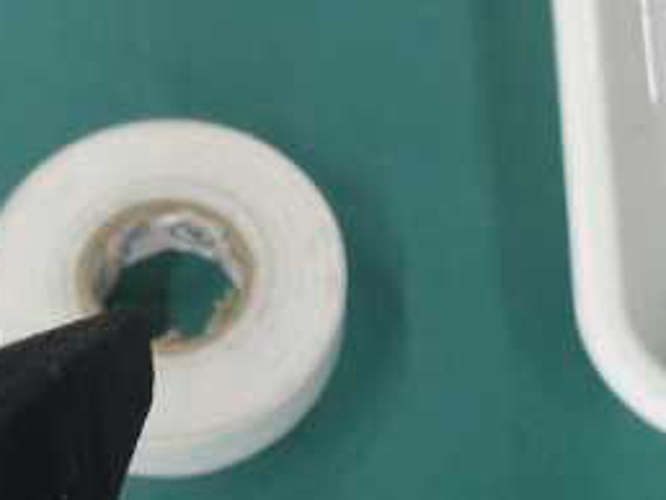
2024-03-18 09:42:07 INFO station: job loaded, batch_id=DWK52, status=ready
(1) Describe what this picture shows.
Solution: A roll of white tape lies on a green surface, with a dark gripper tip reaching over it and part of a white tray-like container at the right.
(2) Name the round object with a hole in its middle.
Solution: A roll of white tape.
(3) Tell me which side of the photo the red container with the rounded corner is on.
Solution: The right side, but it's white, not red.
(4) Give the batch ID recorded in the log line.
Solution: The batch ID is DWK52.
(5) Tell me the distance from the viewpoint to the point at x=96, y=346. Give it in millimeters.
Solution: The camera is 142 millimetres from the point at x=96, y=346.
